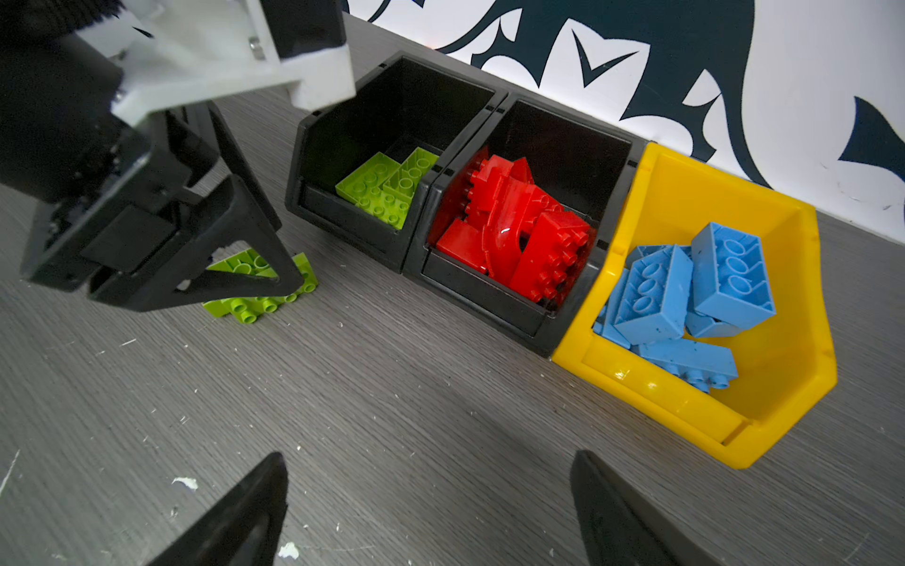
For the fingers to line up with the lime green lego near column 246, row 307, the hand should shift 14.5cm to the left.
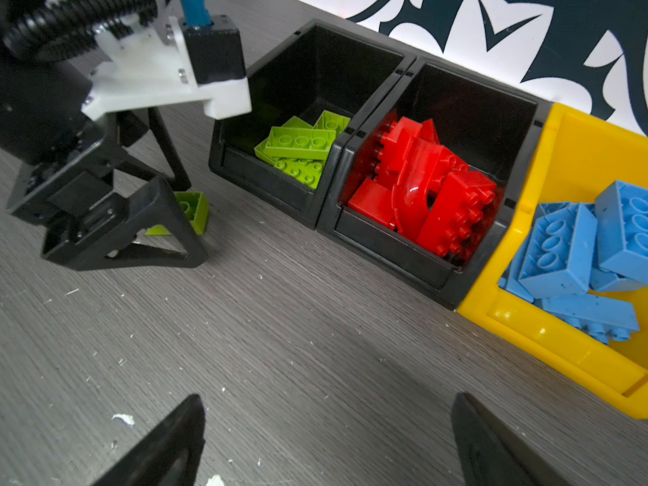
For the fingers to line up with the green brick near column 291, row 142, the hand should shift 4.4cm to the left.
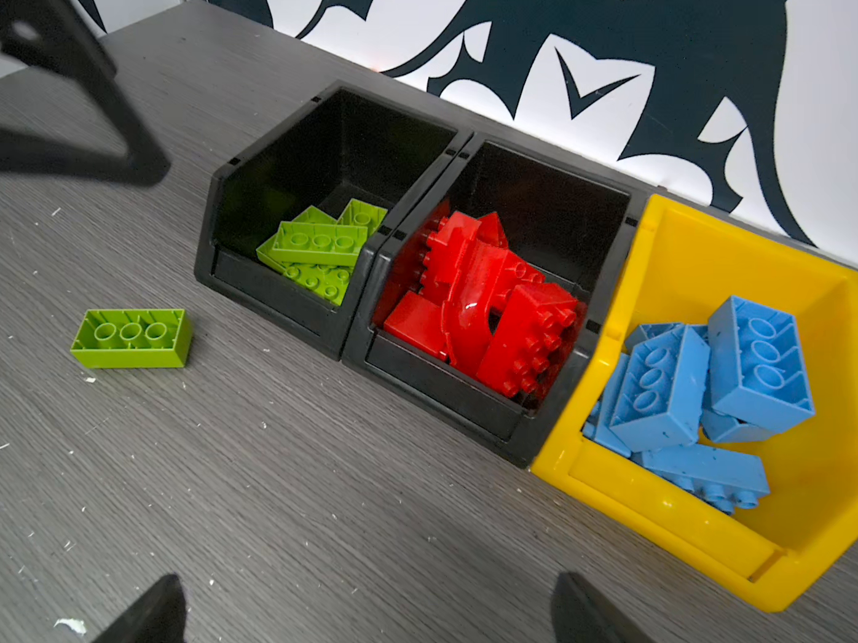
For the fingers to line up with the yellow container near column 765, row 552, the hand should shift 16.9cm to the right.
